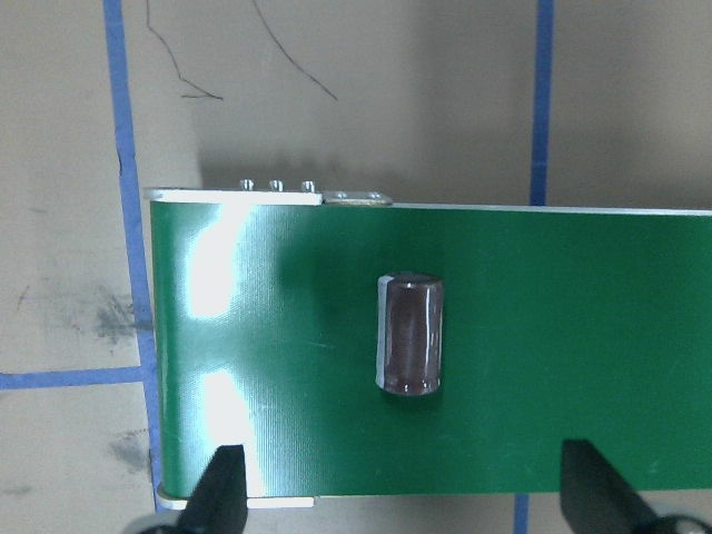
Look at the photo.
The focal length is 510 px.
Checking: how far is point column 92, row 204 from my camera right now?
30.1 centimetres
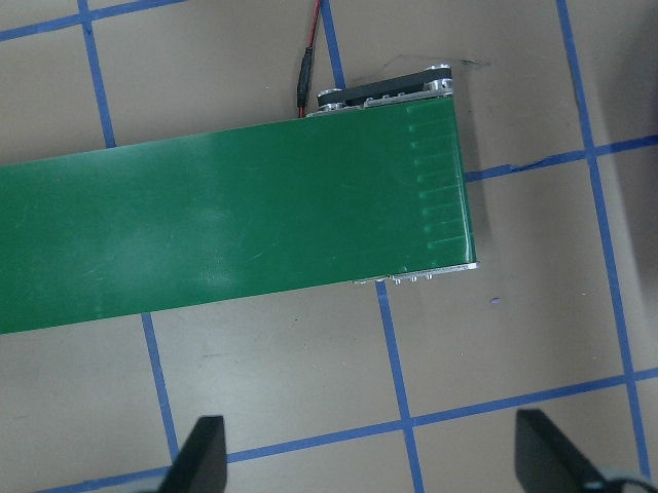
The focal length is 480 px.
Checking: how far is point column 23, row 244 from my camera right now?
42.0 centimetres
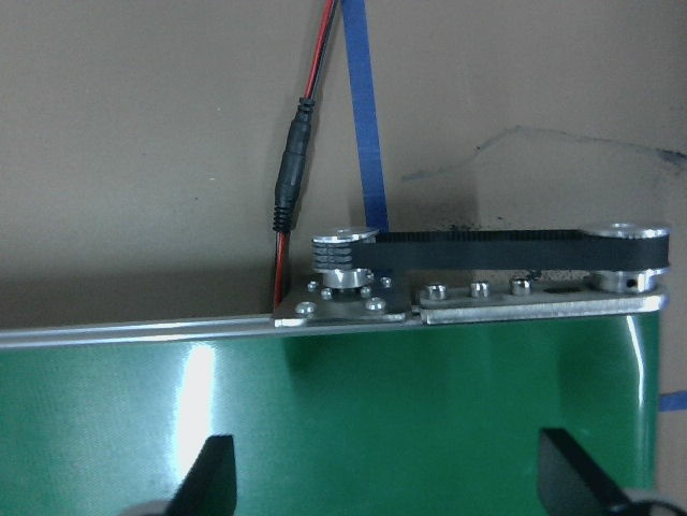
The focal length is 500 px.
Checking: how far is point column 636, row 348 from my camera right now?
16.2 centimetres
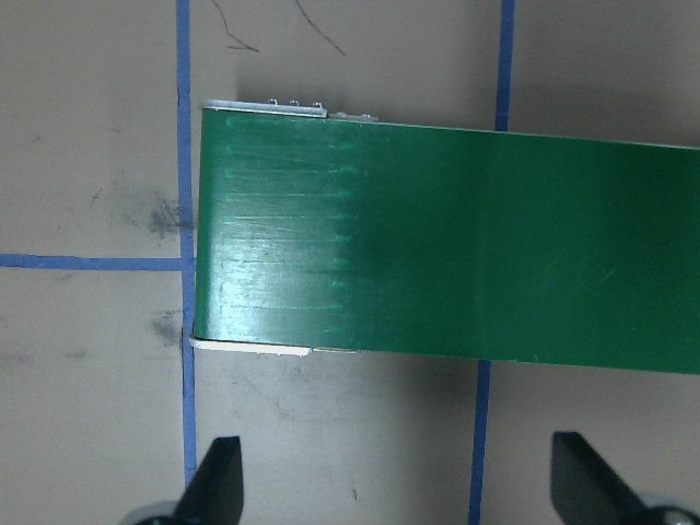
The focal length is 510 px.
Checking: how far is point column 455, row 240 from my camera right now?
33.3 centimetres
